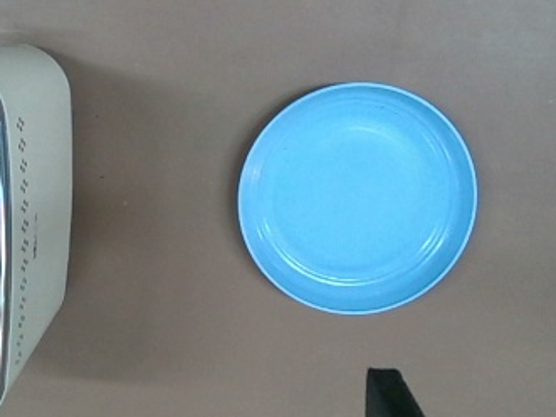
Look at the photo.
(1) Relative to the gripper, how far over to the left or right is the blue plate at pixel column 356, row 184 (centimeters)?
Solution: Right 12.7 cm.
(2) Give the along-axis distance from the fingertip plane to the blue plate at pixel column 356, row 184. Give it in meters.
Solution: ~0.391 m.
